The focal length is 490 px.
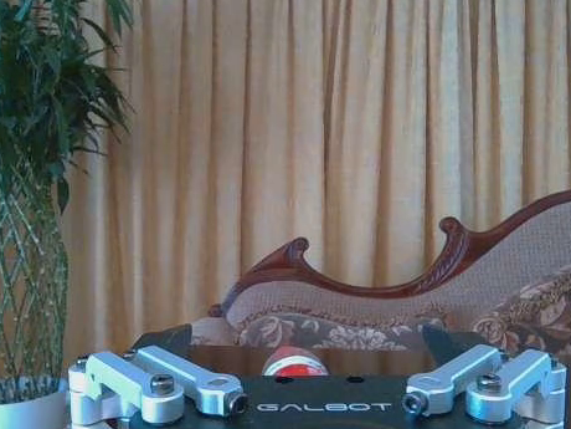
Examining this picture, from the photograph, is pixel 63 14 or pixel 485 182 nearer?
pixel 63 14

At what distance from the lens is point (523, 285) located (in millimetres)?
1682

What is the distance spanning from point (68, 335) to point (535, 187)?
7.861 ft

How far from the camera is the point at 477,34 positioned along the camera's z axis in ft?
7.669

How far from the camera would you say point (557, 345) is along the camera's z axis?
1455mm

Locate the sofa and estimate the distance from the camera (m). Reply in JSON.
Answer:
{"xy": [529, 287], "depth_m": 1.596}

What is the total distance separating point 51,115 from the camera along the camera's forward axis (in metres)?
1.742

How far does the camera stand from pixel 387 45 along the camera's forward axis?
2.355 m

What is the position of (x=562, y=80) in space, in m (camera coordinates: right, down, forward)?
(1.310, -0.634, 2.305)

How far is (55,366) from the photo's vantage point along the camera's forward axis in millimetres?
1760

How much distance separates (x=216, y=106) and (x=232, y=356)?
193.4cm

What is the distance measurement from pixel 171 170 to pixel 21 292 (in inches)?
35.31

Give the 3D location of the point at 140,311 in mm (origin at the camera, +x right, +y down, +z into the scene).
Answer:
(-709, 475, 2386)

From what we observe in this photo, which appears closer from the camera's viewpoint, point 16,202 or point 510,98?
point 16,202

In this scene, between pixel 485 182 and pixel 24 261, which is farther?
pixel 485 182

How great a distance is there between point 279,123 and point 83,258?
119.2cm

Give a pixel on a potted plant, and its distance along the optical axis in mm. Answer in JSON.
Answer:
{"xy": [19, 200], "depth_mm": 1764}

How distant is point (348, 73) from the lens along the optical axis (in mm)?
2378

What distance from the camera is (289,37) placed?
7.848 ft
